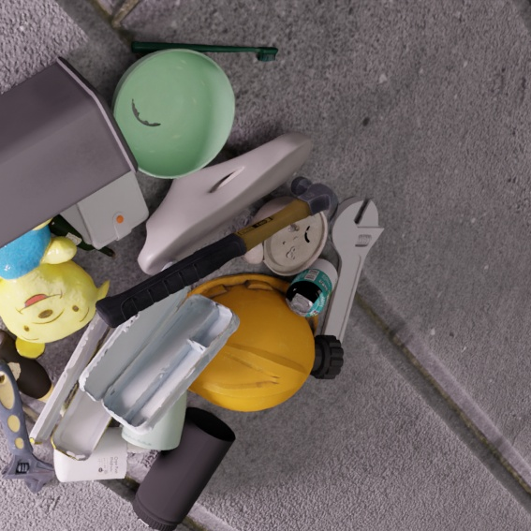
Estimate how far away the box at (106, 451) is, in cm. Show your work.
Edge pixels: (60, 482), (144, 449)
Actual size ≈ 13.0 cm
Apparent size = √((144 − 60)² + (482 − 449)²) = 90 px
Focal length ≈ 860 px
Distance = focal length × actual size / apparent size = 860 × 13.0 / 90 = 124.2 cm
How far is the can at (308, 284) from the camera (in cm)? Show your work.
Edge pixels: (326, 260), (297, 314)
Actual size ≈ 8.6 cm
Apparent size = √((326 − 297)² + (314 − 260)²) = 61 px
Distance = focal length × actual size / apparent size = 860 × 8.6 / 61 = 121.2 cm
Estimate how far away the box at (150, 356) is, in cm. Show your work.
Edge pixels: (205, 297), (107, 414)
Actual size ≈ 19.5 cm
Apparent size = √((205 − 107)² + (414 − 297)²) = 153 px
Distance = focal length × actual size / apparent size = 860 × 19.5 / 153 = 109.6 cm
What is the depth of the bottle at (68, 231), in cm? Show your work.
Edge pixels: (52, 218), (112, 258)
Actual size ≈ 9.2 cm
Apparent size = √((112 − 52)² + (258 − 218)²) = 72 px
Distance = focal length × actual size / apparent size = 860 × 9.2 / 72 = 109.9 cm
